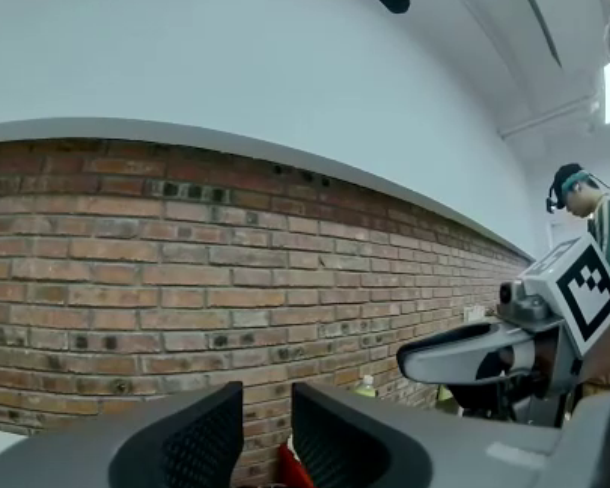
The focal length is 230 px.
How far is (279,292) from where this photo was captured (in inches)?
25.98

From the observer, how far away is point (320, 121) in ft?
2.16

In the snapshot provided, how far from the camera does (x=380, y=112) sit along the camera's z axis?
0.84 meters

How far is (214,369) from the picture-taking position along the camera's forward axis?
0.52 metres

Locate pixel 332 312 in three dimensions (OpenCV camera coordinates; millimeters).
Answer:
(96, 230, 752)

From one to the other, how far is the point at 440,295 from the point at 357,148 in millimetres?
910

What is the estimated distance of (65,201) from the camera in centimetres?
39.1

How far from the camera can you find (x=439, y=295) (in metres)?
1.14

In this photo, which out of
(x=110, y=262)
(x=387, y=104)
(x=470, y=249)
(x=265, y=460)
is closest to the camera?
(x=110, y=262)

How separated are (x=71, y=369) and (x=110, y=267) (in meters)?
0.29

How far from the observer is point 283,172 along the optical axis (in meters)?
0.74

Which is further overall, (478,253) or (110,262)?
(478,253)

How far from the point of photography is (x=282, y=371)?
622 mm

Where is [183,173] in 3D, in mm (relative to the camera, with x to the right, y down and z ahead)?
(-328, -203, 568)

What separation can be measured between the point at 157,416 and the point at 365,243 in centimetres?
87.4

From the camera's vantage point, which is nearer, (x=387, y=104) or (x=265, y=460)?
(x=265, y=460)

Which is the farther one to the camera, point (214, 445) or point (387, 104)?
point (387, 104)

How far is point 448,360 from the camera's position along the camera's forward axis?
152 millimetres

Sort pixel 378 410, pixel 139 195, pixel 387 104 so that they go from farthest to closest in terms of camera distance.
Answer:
1. pixel 387 104
2. pixel 139 195
3. pixel 378 410

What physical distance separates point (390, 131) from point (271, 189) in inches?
20.81

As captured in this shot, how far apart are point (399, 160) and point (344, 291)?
0.54 metres

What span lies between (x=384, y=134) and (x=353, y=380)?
0.92 meters

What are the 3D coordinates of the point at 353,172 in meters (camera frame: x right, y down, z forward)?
(0.156, -0.230, 0.733)
